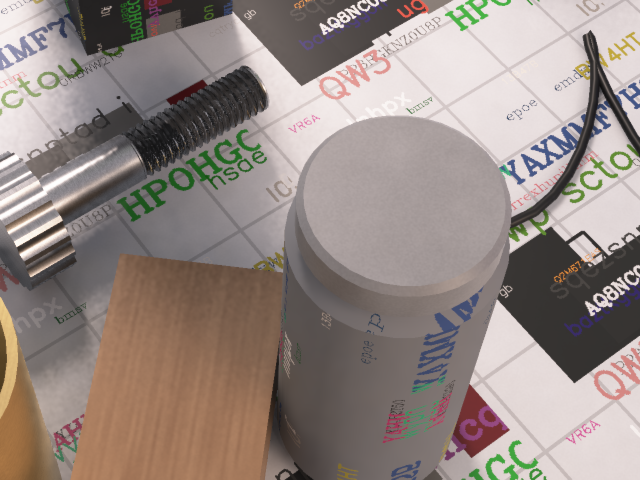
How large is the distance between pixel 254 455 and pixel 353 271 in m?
0.108

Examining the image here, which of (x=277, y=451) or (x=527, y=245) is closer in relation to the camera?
(x=277, y=451)

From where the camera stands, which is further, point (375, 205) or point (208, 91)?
point (208, 91)

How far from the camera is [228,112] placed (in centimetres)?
51.0

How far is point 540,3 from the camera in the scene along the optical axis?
0.584 metres

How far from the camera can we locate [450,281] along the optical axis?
34.3 cm

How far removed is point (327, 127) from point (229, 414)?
0.154 meters

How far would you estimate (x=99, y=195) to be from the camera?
1.607 feet

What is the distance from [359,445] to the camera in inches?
16.50

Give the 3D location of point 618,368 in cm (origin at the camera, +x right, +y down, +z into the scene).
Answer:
(11.0, 4.7, 49.3)

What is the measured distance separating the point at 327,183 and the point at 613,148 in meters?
0.224

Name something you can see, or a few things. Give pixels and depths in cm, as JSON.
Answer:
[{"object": "bolt", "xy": [110, 173], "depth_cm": 49.0}]

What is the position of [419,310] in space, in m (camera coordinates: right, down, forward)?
(0.026, 0.018, 0.348)

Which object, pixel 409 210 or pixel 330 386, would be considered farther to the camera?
pixel 330 386

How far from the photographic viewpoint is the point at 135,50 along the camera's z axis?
56.0cm

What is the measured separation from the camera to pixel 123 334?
447 mm

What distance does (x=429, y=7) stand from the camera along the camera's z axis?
0.580 metres

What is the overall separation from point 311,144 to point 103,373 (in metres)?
0.146
